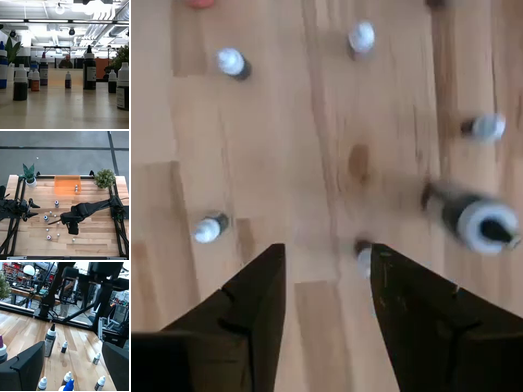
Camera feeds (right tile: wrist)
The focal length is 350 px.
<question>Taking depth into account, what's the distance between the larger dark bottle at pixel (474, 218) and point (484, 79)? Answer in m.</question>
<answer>0.135 metres.</answer>
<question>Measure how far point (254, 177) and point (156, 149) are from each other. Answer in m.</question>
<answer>0.090 metres.</answer>
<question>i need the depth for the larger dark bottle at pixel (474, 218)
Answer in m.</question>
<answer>0.209 metres.</answer>
